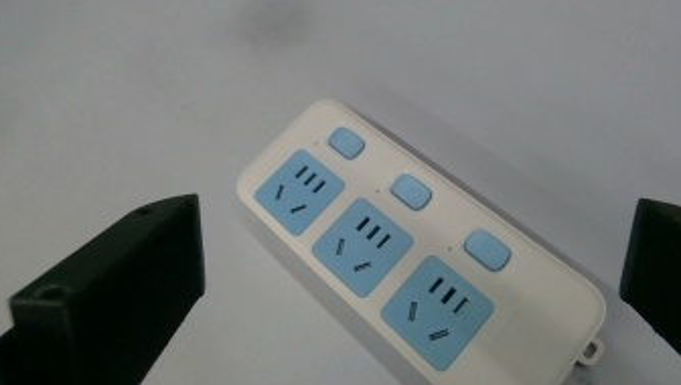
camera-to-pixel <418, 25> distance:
27.0 centimeters
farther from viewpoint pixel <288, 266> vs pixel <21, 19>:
pixel <21, 19>
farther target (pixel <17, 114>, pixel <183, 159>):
pixel <17, 114>
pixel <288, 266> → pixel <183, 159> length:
10.1 centimeters
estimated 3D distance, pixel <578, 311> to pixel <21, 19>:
44.9 centimeters
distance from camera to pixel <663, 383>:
17.2 centimeters
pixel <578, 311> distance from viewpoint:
16.3 centimeters
